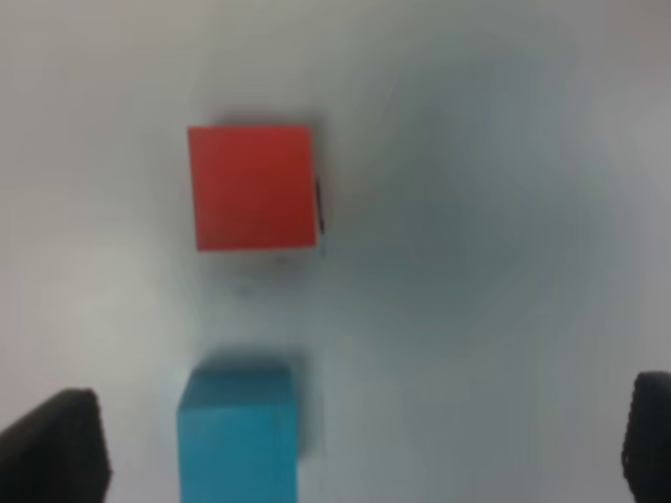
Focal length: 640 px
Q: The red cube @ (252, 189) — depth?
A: ~212 mm
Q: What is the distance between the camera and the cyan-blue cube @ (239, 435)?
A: ~217 mm
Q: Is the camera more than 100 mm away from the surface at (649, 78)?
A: yep
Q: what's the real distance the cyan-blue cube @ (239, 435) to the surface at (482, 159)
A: ~144 mm
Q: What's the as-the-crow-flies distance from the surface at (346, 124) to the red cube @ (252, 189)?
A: ~62 mm
